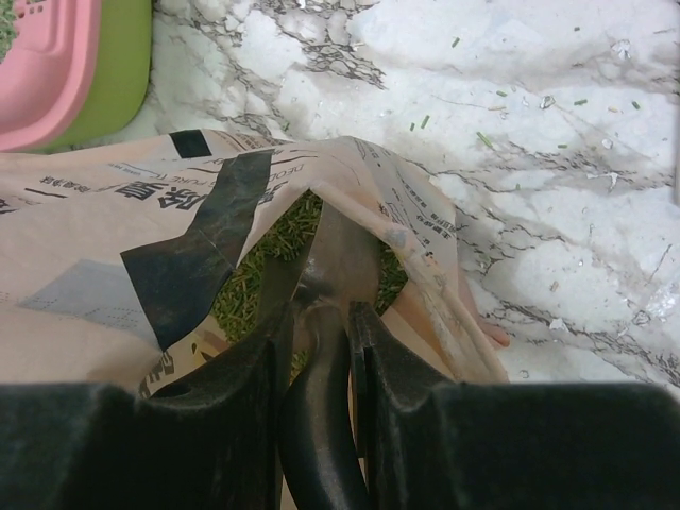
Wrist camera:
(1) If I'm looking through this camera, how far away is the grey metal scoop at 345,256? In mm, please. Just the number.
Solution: 173
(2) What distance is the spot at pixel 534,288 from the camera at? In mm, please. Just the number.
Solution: 255
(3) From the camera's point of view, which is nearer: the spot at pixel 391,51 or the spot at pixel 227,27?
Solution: spot at pixel 391,51
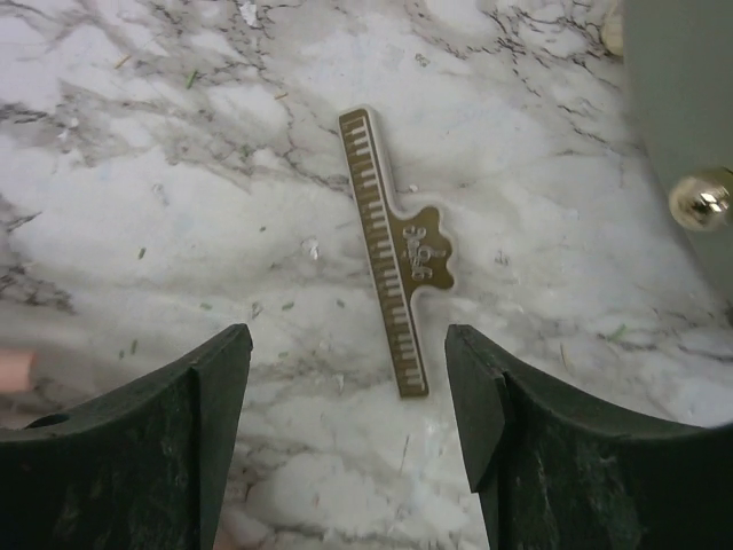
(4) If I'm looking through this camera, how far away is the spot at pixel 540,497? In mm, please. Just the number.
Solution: 75
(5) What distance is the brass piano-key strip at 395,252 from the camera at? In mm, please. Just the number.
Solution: 220
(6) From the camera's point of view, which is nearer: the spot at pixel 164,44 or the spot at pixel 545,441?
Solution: spot at pixel 545,441
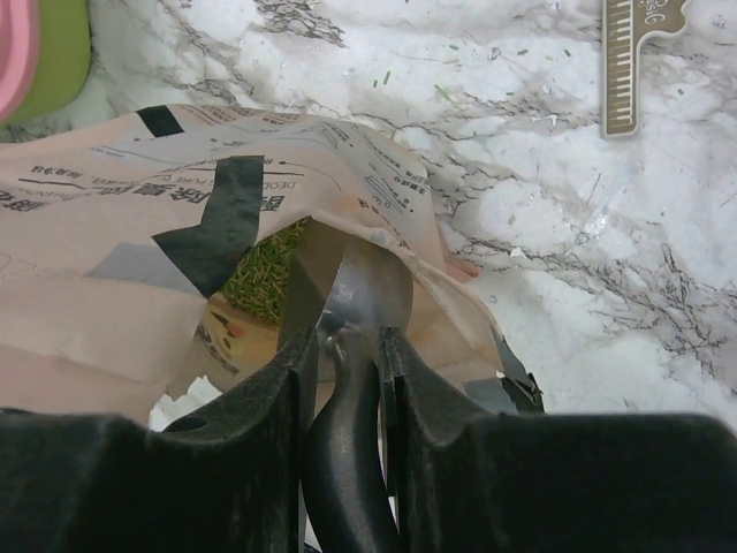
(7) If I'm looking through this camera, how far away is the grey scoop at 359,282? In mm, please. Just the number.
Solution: 166
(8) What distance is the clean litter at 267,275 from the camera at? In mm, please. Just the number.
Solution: 300
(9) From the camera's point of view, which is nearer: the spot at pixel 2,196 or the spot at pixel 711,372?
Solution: spot at pixel 2,196
